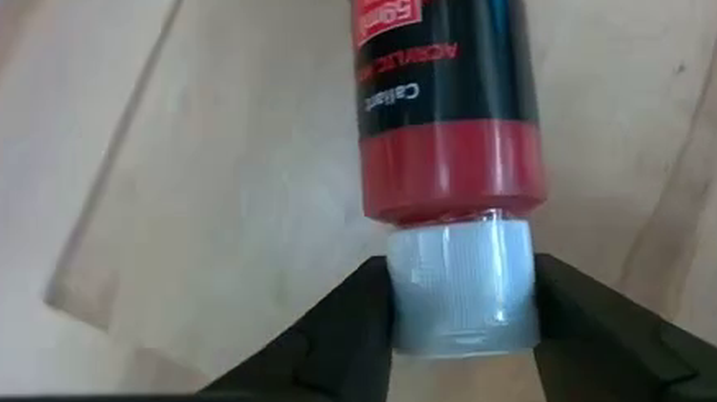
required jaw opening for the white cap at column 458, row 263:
0.024 metres
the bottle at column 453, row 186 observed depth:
0.088 metres
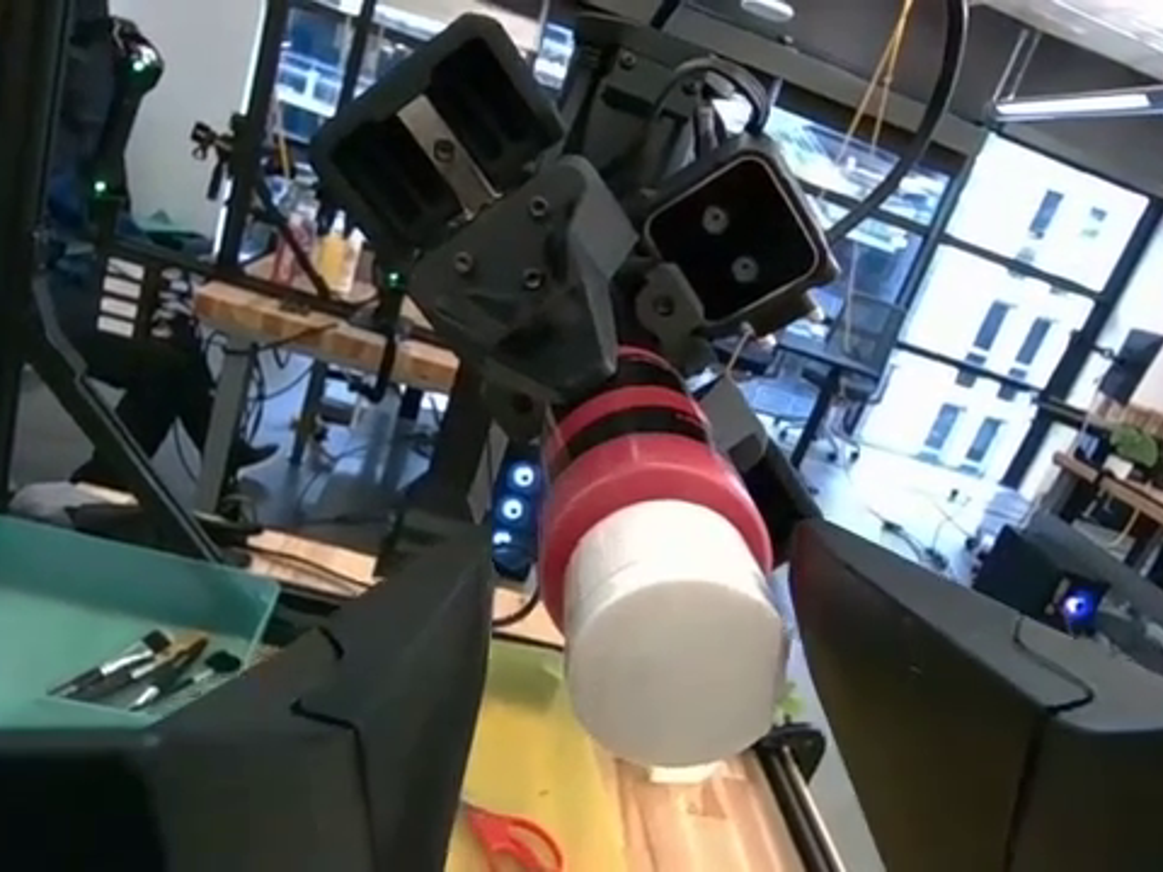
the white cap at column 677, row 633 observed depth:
0.087 metres
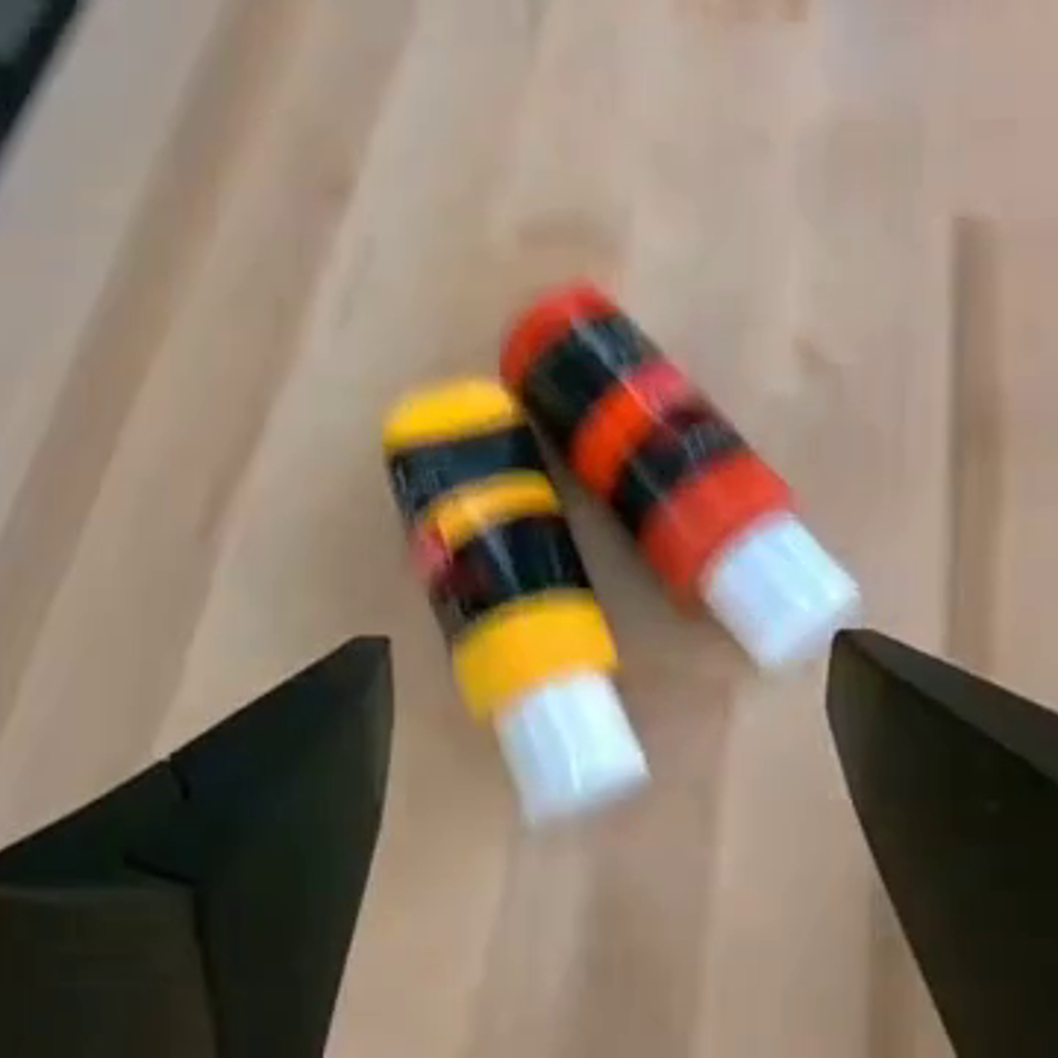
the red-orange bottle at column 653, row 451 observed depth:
0.207 metres
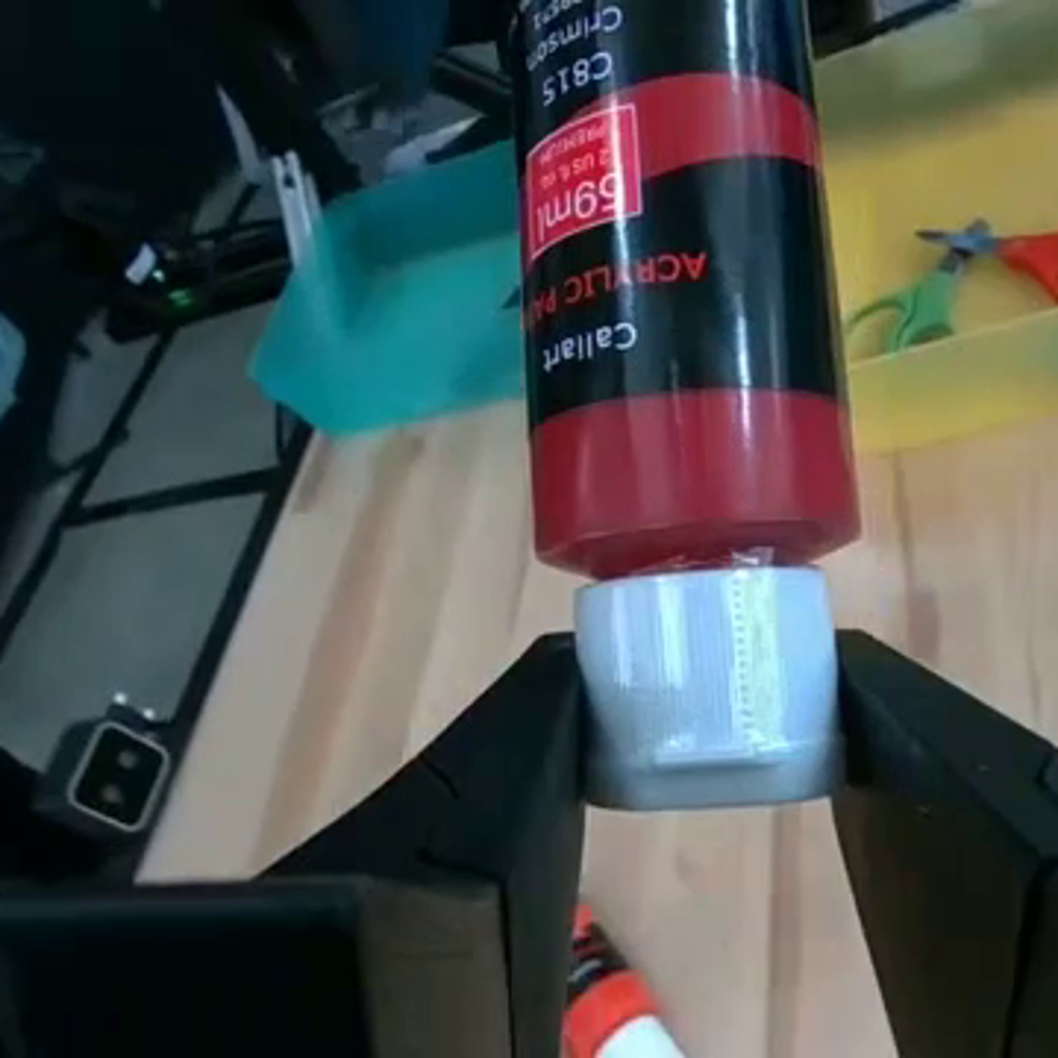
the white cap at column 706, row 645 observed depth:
0.085 metres
